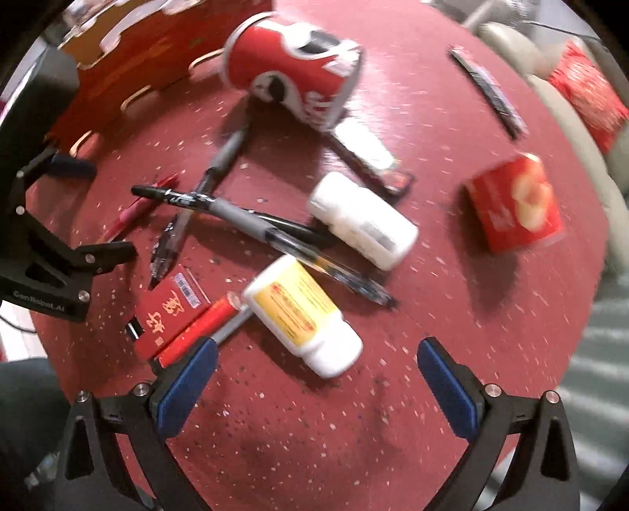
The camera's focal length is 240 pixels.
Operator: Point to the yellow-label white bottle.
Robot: (303, 315)
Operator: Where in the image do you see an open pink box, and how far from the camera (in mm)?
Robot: The camera can't see the open pink box from here.
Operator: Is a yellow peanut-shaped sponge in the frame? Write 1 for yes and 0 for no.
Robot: 0
